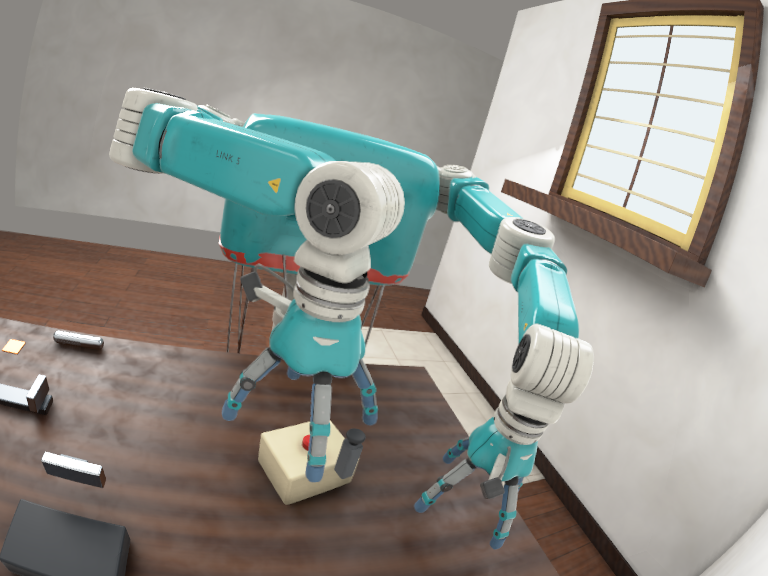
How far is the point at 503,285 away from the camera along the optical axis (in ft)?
7.615

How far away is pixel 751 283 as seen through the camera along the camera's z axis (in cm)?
94.2

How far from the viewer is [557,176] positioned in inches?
73.22

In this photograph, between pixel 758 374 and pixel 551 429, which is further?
pixel 551 429

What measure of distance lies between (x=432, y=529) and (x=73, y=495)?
0.438 m

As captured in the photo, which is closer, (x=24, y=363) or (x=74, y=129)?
(x=24, y=363)

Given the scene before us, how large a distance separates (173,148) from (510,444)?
1.449ft

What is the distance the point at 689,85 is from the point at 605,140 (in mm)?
536

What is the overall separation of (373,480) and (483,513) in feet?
0.531

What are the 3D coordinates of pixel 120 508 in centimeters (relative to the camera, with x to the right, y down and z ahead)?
(-29.2, 24.5, 31.3)

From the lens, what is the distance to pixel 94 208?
318.3 cm

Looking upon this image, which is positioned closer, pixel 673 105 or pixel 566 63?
pixel 673 105

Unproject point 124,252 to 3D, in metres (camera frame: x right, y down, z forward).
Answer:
(-2.142, -0.293, 2.708)

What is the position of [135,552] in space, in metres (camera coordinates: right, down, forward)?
(-0.254, 0.271, 0.275)

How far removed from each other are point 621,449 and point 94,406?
5.913 ft

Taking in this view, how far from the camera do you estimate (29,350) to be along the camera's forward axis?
44.7 centimetres

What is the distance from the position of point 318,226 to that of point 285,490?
312mm

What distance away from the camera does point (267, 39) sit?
10.030 ft

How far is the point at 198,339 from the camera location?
204.4cm

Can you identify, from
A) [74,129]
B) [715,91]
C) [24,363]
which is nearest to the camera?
[24,363]

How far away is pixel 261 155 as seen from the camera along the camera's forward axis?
0.275 meters

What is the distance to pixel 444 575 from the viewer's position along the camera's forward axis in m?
0.362

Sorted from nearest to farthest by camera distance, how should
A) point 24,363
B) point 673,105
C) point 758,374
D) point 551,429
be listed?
1. point 24,363
2. point 758,374
3. point 673,105
4. point 551,429
